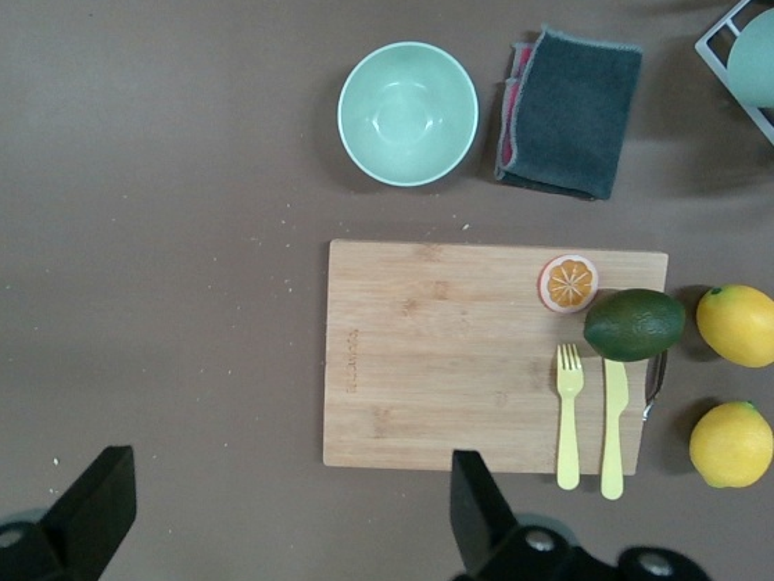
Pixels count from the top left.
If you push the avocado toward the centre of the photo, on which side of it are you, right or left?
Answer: right
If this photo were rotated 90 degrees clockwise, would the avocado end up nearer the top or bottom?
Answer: bottom
